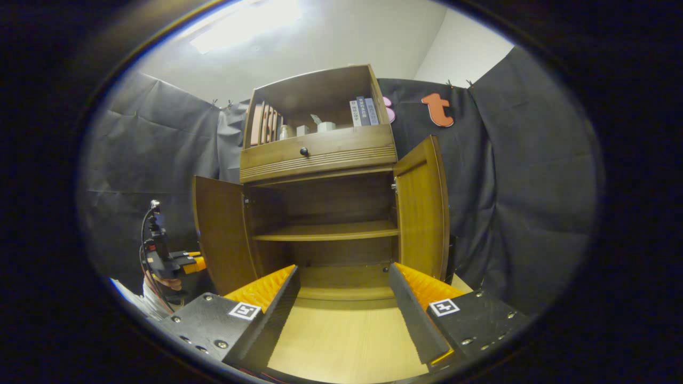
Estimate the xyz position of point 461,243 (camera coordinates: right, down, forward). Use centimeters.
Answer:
(68.3, 30.7, 77.3)

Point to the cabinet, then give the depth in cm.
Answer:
(320, 154), 52.7 cm

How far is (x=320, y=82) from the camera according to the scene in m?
0.70

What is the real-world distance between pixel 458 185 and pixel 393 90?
2.590 feet

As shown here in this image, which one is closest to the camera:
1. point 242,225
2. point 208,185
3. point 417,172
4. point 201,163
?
point 417,172

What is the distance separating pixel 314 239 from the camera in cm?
54.9

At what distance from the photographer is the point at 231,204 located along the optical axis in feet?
1.66

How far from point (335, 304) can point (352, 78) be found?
1182 millimetres

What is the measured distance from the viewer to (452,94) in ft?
2.70

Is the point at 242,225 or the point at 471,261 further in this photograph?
the point at 471,261

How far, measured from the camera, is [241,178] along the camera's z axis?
21.78 inches

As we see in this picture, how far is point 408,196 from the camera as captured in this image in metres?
0.40

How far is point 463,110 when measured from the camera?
80.4cm

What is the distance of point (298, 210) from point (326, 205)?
0.547ft

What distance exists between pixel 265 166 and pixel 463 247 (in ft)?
3.60

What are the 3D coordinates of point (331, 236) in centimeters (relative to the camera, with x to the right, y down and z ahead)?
(-3.6, 15.3, 55.6)

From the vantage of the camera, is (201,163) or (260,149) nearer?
(260,149)

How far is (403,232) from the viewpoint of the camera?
479 mm
